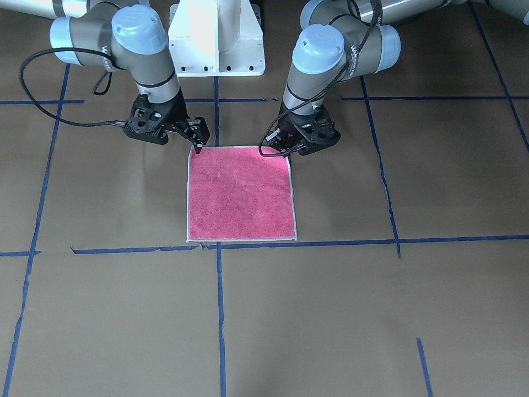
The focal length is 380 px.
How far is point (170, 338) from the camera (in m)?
0.76
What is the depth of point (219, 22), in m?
0.94
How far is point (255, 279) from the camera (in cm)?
80.9
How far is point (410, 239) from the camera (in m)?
0.86
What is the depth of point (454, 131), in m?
0.99
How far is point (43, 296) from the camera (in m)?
0.78
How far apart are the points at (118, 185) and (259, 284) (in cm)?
39.7
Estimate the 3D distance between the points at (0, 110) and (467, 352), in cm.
120.8
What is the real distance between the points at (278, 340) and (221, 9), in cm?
76.8
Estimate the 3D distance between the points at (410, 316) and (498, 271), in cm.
24.1
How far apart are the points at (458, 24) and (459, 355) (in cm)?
95.1
